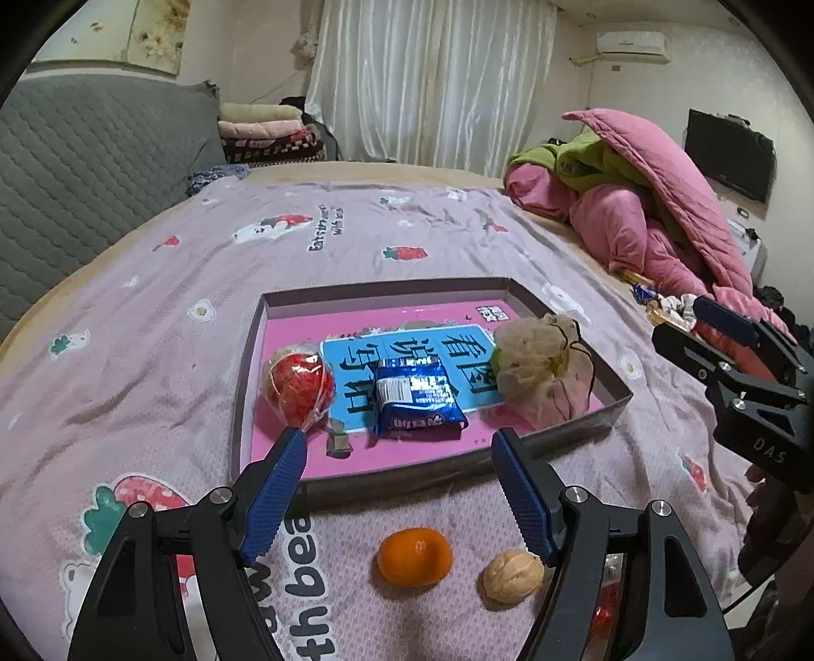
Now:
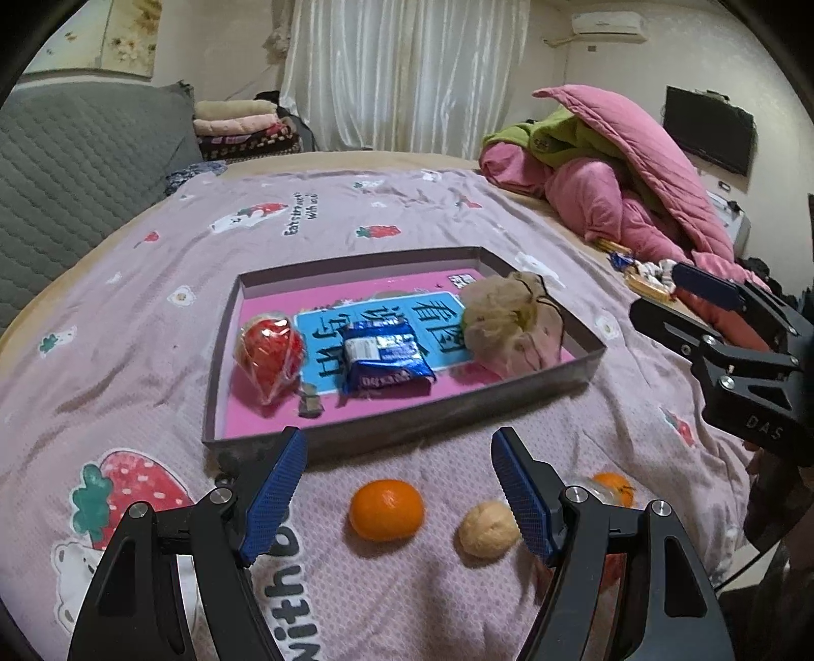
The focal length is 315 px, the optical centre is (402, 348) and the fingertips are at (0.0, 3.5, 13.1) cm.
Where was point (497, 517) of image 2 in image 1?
[523, 567]
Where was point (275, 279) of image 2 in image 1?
[301, 301]
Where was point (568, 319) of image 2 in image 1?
[597, 364]
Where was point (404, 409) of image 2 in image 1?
[438, 460]
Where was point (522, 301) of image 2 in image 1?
[557, 348]
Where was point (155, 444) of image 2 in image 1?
[173, 471]
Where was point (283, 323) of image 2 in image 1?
[314, 358]
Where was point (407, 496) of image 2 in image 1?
[435, 543]
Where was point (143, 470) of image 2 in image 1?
[161, 499]
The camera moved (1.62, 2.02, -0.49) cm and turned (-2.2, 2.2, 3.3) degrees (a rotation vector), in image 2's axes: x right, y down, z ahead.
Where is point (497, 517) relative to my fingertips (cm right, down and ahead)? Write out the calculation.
Same point in image 1: (523, 567)
Lens distortion: too large to triangulate
Depth by eye ≈ 13.9 cm
Right of the camera ≈ 4.9 cm
Down from the camera ≈ 8.6 cm
Offset = (right, down, depth) − fingertips = (4.9, 8.6, 13.9) − (0.0, 3.5, 13.1) = (4.9, 5.1, 0.8) cm
Between the fingers? no
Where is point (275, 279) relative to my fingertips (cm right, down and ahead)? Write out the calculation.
Same point in image 1: (301, 301)
Lens distortion: too large to triangulate
Depth by eye ≈ 32.4 cm
Right of the camera ≈ -14.0 cm
Down from the camera ≈ -7.7 cm
Offset = (right, down, depth) − fingertips = (-14.0, -7.7, 32.4) − (0.0, 3.5, 13.1) = (-14.0, -11.2, 19.3) cm
Between the fingers? no
